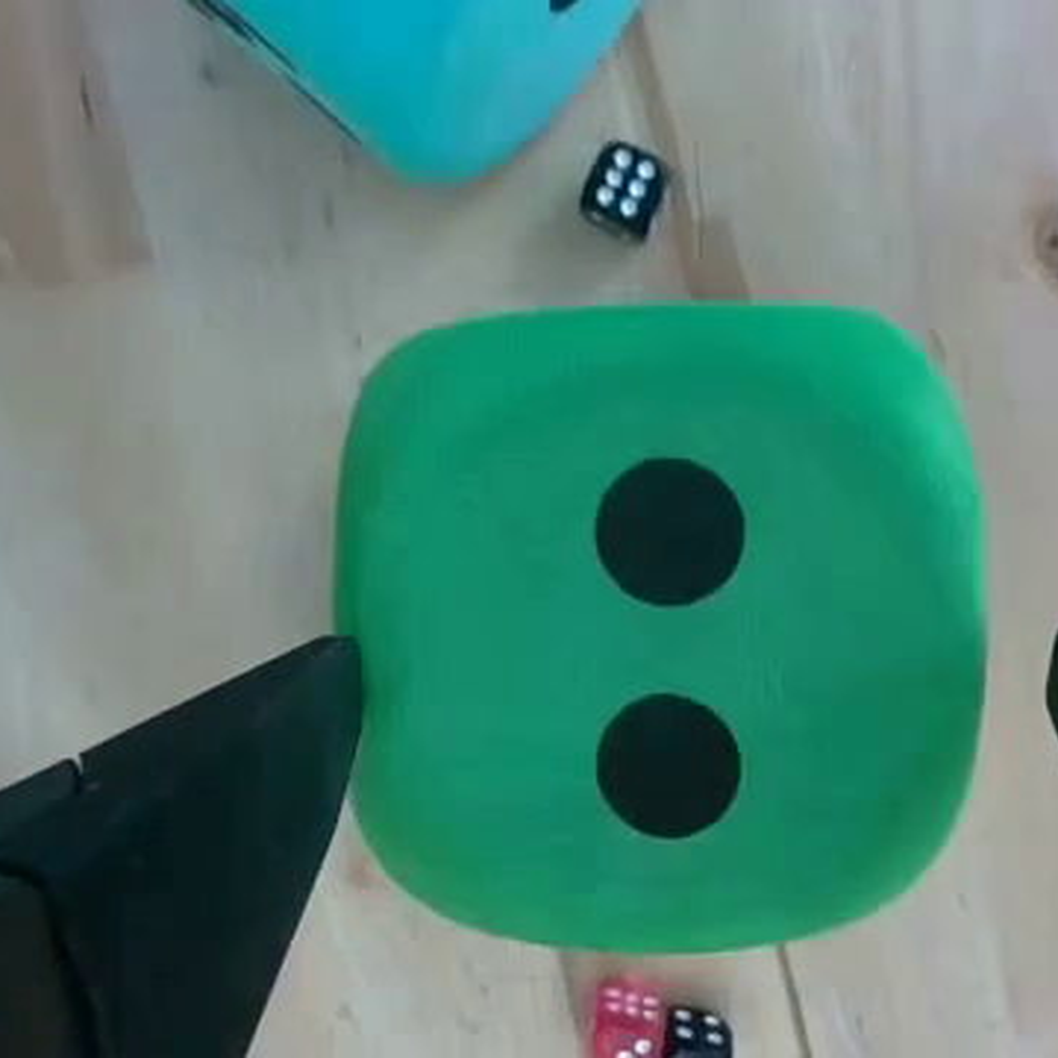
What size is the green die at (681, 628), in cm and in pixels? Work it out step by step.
True size ≈ 7.4 cm
Endpoints: (342, 628), (983, 628)
Size in the image = 983 − 342 = 641 px
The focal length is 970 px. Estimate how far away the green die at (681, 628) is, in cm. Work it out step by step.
Distance from the camera = focal length × true size ÷ size in the image = 970 × 7.4 ÷ 641 = 11.2 cm
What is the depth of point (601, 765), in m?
0.11
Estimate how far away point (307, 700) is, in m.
0.09
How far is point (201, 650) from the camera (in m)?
0.19
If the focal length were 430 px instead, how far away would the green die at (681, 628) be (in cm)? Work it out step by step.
Distance from the camera = focal length × true size ÷ size in the image = 430 × 7.4 ÷ 641 = 5.0 cm
